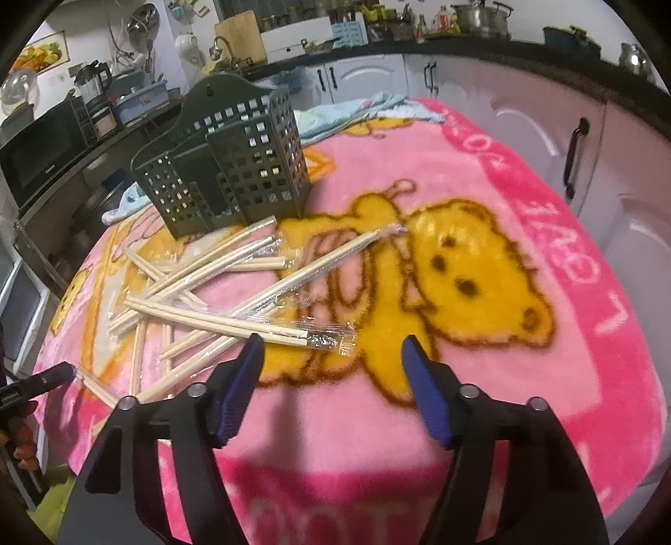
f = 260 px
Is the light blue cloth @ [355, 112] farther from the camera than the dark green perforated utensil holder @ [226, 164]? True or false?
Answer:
True.
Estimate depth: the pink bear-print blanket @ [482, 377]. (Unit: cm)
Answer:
About 11.5 cm.
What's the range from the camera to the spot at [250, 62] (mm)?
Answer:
About 1293 mm.
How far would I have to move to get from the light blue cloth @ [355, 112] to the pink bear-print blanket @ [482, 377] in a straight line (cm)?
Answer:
About 47.5 cm.
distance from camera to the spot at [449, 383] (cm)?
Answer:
About 7.8 cm.
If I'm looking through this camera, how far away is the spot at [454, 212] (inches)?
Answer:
About 8.0 in.
